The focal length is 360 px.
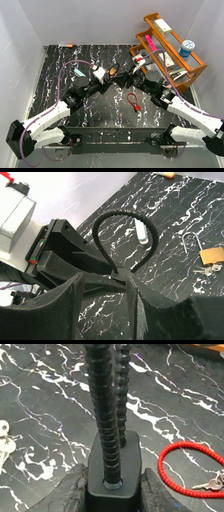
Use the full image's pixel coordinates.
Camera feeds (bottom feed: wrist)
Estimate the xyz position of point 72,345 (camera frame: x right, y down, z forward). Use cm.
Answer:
(-5.4, -11.3, 49.2)

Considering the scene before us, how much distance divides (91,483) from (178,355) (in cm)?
39.4

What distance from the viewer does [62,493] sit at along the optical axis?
110 millimetres

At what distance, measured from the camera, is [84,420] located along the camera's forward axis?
1.410ft

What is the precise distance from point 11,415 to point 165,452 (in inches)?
7.43

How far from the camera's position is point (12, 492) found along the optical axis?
0.382m

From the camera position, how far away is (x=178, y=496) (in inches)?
15.01

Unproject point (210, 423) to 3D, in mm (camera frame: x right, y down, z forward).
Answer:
(119, -5, 428)

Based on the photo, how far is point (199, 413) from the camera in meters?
0.436

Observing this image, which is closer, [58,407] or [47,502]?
[47,502]

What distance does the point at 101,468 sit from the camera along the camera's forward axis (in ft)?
0.410

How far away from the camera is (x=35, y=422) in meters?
0.427

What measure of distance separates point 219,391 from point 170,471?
0.132 m

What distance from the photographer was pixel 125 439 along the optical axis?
0.132 meters

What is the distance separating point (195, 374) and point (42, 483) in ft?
0.785

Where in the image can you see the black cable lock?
(114, 510)

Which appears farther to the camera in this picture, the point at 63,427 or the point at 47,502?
the point at 63,427
